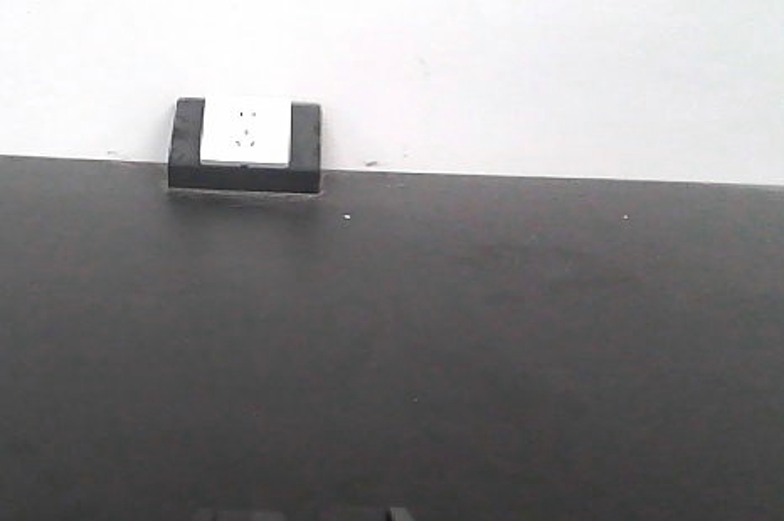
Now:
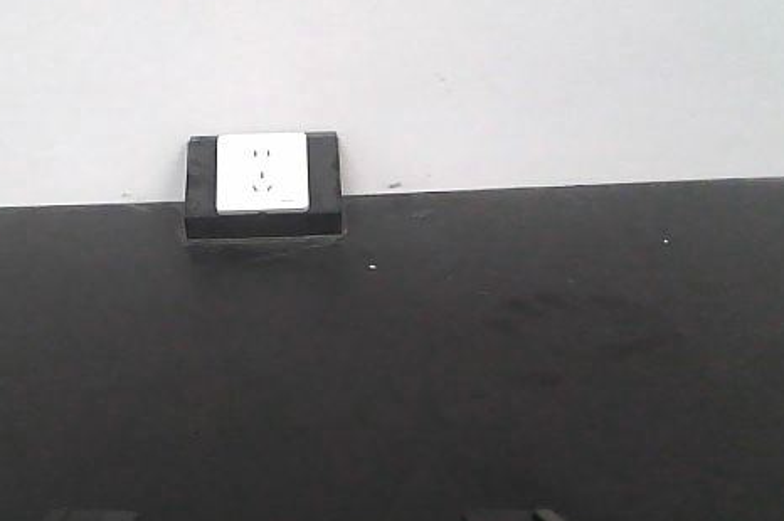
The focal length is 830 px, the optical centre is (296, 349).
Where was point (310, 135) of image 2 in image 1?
[295, 103]
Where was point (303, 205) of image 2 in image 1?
[283, 162]
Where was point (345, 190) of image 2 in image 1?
[324, 162]
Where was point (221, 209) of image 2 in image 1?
[204, 159]
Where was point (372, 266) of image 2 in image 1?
[346, 216]
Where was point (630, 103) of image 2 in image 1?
[595, 100]
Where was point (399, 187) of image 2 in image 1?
[375, 165]
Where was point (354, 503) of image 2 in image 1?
[315, 372]
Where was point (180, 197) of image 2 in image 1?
[165, 152]
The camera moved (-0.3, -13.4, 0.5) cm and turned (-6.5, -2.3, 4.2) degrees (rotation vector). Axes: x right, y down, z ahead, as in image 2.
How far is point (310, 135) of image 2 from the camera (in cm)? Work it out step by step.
Match in image 1: (295, 103)
Lens distortion: small
With the camera's turn undone = (295, 103) rotated by (6.5, 2.3, -4.2) degrees = (307, -4)
Disparity in y = -4 - 135 = -139 px
Pixels from centre = -4 - 349 = -353 px
Depth = (focal length * move down - pixels from centre * move ahead) / disparity = (830 * (-13.4) - (-353) * 0.5) / (-139) = (-11122 - (-176.5)) / (-139) = -10945.5 / (-139) = 78.7 cm
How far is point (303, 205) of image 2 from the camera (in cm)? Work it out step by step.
Match in image 1: (283, 162)
Lens distortion: small
With the camera's turn undone = (283, 162) rotated by (6.5, 2.3, -4.2) degrees = (299, 60)
Disparity in y = 60 - 205 = -145 px
Pixels from centre = 60 - 349 = -289 px
Depth = (focal length * move down - pixels from centre * move ahead) / disparity = (830 * (-13.4) - (-289) * 0.5) / (-145) = (-11122 - (-144.5)) / (-145) = -10977.5 / (-145) = 75.7 cm
